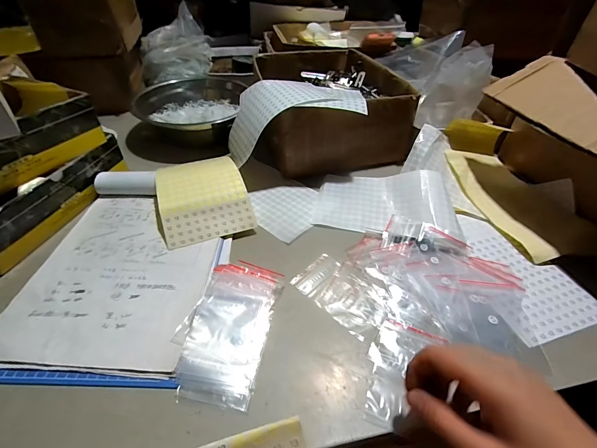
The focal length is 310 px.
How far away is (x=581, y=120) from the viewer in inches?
15.39

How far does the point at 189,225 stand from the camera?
0.43 meters

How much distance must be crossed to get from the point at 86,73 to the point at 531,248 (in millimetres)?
896

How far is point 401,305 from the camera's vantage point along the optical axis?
371 millimetres

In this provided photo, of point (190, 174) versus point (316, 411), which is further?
point (190, 174)

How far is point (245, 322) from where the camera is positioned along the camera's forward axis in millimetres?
344

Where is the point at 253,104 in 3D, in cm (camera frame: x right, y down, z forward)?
(-7.5, -20.1, 52.7)

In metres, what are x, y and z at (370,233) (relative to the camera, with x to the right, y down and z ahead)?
(0.104, 0.014, 0.452)

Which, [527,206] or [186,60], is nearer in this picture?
[527,206]

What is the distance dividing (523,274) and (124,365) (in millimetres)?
480

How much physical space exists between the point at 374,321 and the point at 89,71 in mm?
771

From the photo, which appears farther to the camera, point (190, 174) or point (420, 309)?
point (190, 174)

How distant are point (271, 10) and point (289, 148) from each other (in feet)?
1.92

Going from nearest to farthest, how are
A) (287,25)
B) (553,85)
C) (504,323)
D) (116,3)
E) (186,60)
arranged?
(504,323) < (553,85) < (116,3) < (186,60) < (287,25)

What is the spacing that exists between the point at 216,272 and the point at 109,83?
2.036ft

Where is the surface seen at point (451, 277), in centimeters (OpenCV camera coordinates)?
(19.0, 6.7, 39.1)

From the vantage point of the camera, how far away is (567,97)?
41.9cm

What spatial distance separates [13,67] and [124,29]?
0.702 ft

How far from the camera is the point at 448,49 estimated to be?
60.0 centimetres

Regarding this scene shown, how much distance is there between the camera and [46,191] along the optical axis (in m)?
0.41

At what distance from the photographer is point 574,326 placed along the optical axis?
13.96 inches

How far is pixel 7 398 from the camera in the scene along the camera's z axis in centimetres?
27.8

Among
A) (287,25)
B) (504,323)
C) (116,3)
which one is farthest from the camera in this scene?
(287,25)
